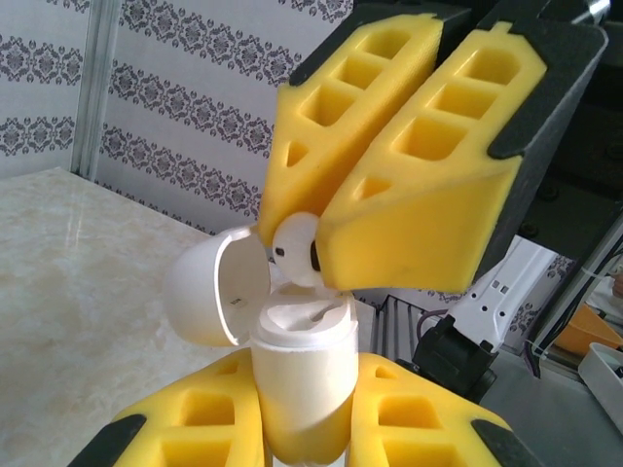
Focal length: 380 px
Q: If I drew a straight line from the case at (x=302, y=368) to the surface at (x=292, y=62), how long would it be (centimeters)? Number only.
A: 71.8
Q: What's the as-the-crow-flies distance from the lid at (x=209, y=292) to the surface at (x=197, y=312) (centimeters)? Number only.
A: 0.5
Q: Please report the distance between the lens and the case at (x=302, y=368). I need it in centimeters. Number only.
A: 6.7
Q: How long would a straight line from the surface at (x=164, y=165) to the surface at (x=361, y=35) be (centimeters)? Number only.
A: 79.7
Q: The lid at (x=209, y=292) is how far from the camera (centimeters)? Number only.
A: 6.9
Q: Estimate the camera's range to the surface at (x=361, y=35). I need it in centimeters. Number only.
A: 9.7
